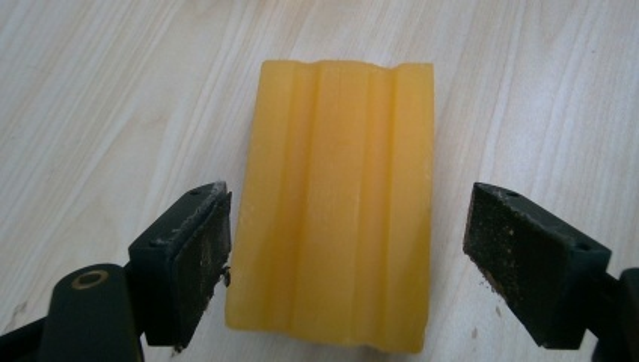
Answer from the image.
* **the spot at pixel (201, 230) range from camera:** 3.0in
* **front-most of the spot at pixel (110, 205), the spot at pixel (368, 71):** The spot at pixel (368, 71)
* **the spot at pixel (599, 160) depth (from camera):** 5.6in
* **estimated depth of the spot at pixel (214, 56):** 6.9in
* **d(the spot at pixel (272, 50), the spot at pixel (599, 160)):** 6.4in
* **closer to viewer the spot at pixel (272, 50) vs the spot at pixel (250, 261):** The spot at pixel (250, 261)
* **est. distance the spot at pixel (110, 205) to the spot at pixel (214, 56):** 3.7in
